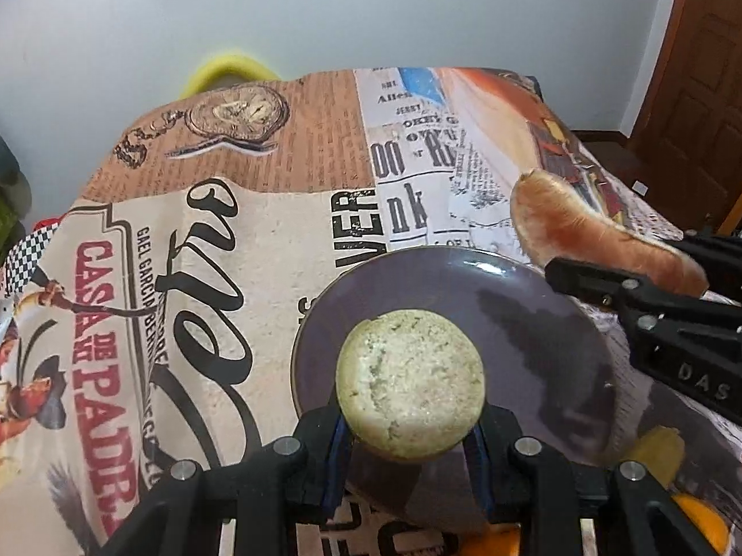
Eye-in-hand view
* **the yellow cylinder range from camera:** 8.6cm
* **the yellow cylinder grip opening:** 3.9cm
